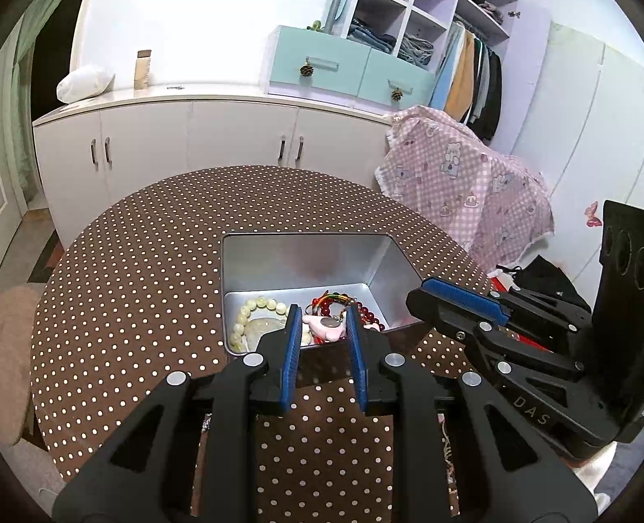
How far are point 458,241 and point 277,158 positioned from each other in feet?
2.316

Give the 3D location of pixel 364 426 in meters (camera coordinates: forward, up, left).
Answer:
(0.153, -0.118, -0.030)

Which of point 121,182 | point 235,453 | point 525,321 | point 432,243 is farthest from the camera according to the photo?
point 121,182

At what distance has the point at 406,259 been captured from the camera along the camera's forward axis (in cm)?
19.8

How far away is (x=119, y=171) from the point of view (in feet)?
2.249

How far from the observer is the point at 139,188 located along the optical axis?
763 millimetres

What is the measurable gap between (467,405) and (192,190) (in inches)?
14.66

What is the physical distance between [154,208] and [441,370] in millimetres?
368

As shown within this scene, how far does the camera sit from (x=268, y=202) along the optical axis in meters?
0.335

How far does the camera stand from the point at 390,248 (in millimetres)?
217

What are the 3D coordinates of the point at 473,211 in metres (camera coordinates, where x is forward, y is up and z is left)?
(0.690, 0.153, -0.476)

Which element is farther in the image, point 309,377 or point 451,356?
point 451,356

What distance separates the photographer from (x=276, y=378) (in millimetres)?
74

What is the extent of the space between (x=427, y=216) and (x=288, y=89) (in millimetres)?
719

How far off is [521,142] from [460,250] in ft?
4.118

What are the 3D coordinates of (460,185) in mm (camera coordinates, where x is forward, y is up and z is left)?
(734, 250, -462)

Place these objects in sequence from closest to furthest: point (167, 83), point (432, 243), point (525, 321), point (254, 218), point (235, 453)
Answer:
point (235, 453) < point (525, 321) < point (254, 218) < point (432, 243) < point (167, 83)

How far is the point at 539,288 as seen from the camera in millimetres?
842

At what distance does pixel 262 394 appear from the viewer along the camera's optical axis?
2.67 inches

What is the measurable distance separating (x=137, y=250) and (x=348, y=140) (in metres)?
0.899

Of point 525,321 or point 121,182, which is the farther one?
point 121,182

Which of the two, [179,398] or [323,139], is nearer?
[179,398]

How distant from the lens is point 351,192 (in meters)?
0.415
